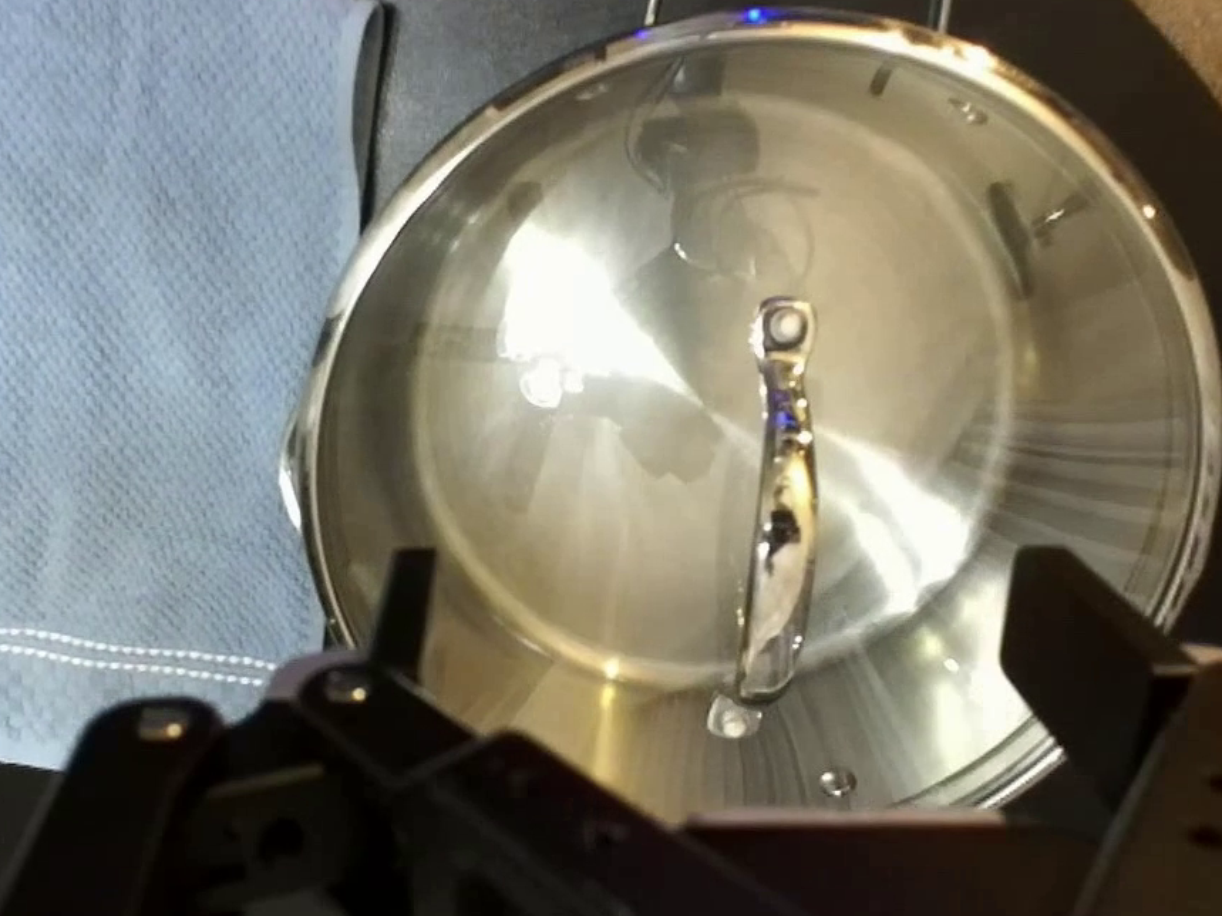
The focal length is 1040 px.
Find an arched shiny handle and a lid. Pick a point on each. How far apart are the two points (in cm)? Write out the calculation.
Arched shiny handle: at (784, 549), depth: about 23.6 cm
Lid: at (771, 353), depth: about 24.9 cm
Offset in the image plane: about 4.6 cm
Depth offset = 24.9 - 23.6 = 1.3 cm
Straight-line distance = sqrt(offset in the image plane^2 + depth offset^2) = sqrt(4.6^2 + 1.3^2) = 4.8 cm
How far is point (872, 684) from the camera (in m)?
0.393
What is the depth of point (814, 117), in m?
0.354
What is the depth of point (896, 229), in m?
0.366
